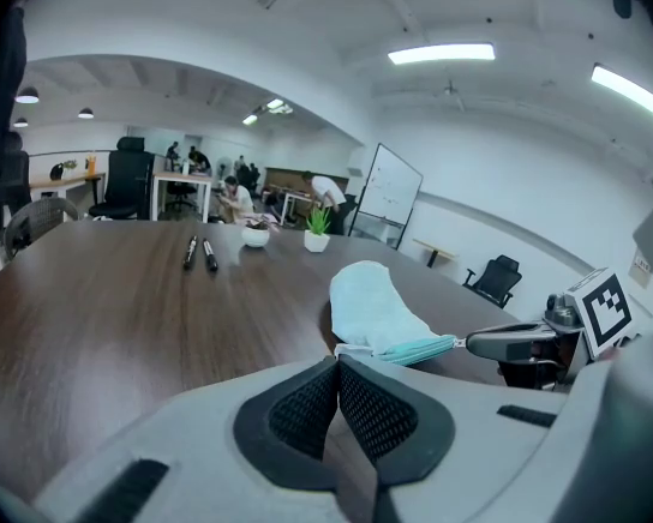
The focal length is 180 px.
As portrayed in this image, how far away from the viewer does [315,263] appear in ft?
1.346

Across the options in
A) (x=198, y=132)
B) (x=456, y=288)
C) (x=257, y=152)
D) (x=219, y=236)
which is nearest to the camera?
(x=219, y=236)

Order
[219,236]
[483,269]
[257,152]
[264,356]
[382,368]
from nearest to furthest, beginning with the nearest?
[382,368] → [264,356] → [219,236] → [483,269] → [257,152]

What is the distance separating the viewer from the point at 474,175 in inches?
81.19

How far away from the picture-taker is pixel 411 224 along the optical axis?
2946mm

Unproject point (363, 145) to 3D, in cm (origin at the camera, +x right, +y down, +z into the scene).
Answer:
(72.5, -235.2, 328.3)

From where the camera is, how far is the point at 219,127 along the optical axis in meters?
4.313

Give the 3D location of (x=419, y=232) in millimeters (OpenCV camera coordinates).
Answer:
(1571, -506, 2846)

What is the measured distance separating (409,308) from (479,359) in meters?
0.156

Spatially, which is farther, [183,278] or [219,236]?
[219,236]

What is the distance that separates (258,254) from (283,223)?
3.789m

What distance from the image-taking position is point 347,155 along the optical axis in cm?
391.7

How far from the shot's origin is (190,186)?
118.20 inches

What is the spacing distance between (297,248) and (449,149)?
3.220 m

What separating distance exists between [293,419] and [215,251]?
1.109ft

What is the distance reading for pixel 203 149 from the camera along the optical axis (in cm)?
443.9

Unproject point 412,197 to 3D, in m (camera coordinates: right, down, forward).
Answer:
(1.379, -1.048, 2.679)

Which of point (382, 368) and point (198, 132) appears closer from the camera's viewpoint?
point (382, 368)

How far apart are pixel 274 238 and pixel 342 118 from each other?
3329 mm

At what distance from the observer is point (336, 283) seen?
26.9 centimetres

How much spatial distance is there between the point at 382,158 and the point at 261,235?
2225 millimetres

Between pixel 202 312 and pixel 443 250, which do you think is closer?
pixel 202 312

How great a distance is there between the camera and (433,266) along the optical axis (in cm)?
268.5
